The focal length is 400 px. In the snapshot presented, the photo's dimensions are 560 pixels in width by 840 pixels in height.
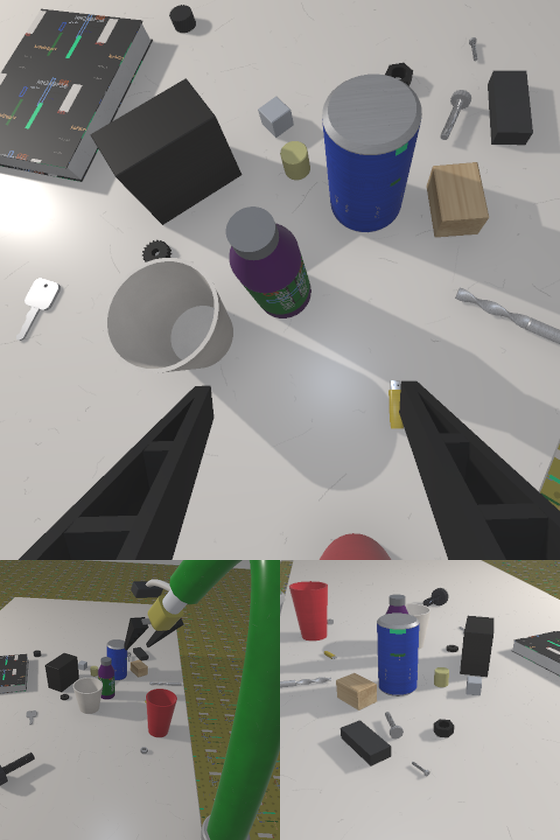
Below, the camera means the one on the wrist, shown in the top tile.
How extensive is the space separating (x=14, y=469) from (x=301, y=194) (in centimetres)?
33.9

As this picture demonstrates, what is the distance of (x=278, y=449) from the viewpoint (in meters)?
0.31

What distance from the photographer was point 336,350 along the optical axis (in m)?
0.33

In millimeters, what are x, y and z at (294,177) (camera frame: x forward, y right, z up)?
(387, 15, 99)

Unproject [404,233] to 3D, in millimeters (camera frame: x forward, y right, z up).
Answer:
(354, 114, 42)

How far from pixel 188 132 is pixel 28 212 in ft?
0.71

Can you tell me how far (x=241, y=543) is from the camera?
297mm

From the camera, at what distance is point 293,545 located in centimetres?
29.0

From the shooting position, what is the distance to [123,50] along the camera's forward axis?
0.45 m

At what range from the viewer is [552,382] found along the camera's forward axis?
293mm

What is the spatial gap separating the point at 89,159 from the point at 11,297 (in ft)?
0.52

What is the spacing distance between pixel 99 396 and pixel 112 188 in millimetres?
207

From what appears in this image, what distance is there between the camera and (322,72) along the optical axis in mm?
431

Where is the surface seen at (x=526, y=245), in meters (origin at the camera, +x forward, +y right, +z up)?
(0.331, 0.216, 0.030)

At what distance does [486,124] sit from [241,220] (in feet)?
0.94

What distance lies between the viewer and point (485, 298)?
32.3 centimetres

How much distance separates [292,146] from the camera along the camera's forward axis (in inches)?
14.64
